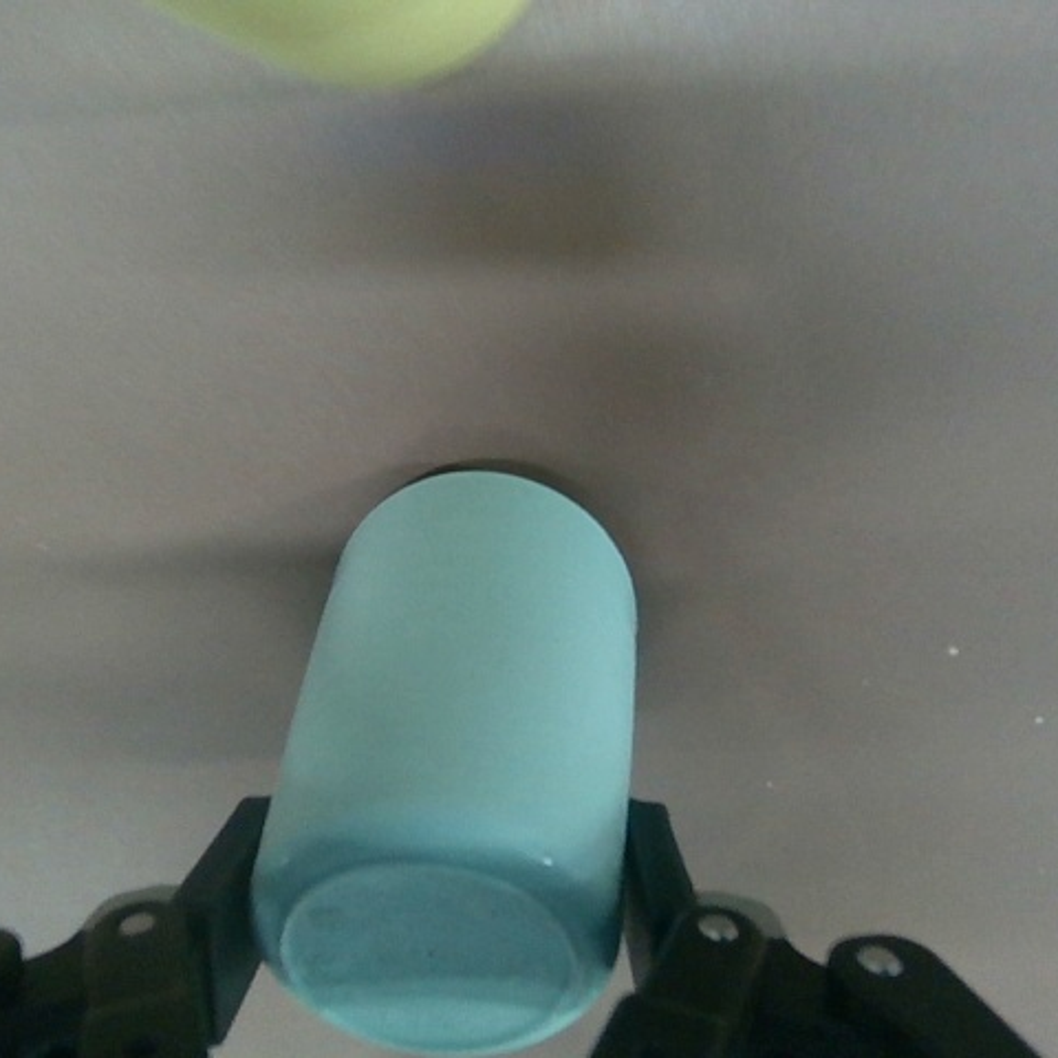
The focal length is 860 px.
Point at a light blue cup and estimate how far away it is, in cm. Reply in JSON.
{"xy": [437, 882], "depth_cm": 12.2}
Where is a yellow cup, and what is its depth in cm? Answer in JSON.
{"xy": [344, 42], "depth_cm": 11.0}
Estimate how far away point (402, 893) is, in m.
0.123
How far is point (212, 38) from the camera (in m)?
0.150
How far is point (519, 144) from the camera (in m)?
0.155
